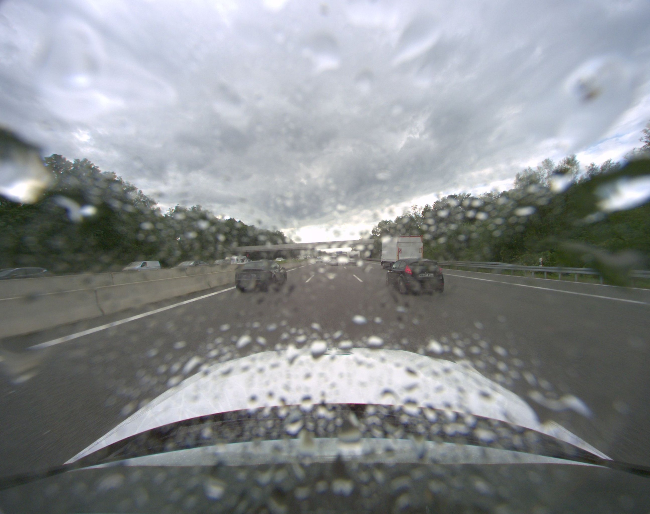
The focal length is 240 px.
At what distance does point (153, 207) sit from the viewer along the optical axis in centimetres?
5729

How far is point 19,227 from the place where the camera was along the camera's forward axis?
34.9m

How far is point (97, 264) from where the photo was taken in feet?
134

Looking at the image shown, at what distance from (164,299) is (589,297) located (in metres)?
15.2

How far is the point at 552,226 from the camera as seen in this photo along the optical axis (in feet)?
67.3

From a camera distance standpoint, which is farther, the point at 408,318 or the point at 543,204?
the point at 543,204

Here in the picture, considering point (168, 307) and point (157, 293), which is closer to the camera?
point (168, 307)

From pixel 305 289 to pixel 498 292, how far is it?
8095mm

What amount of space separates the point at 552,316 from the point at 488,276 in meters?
12.2

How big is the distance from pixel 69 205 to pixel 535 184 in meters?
59.7

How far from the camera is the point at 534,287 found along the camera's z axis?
10884 millimetres

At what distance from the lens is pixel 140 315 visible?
6.72 meters

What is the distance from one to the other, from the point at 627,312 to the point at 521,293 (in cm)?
315

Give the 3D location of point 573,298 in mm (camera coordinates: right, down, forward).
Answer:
(8155, 1410, 8140)

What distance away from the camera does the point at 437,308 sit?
6.83 meters

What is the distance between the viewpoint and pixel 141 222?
185ft

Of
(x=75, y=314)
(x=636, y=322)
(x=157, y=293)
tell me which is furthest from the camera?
(x=157, y=293)

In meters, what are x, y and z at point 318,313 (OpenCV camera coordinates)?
(-0.31, 1.53, 6.52)

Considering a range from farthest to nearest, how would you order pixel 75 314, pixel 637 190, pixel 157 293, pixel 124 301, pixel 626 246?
1. pixel 637 190
2. pixel 626 246
3. pixel 157 293
4. pixel 124 301
5. pixel 75 314

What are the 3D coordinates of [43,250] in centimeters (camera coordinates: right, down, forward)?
(-4611, -75, 3918)

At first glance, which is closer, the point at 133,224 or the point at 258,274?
the point at 258,274

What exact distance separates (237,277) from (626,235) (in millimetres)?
21476

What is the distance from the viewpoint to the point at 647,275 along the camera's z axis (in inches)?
430
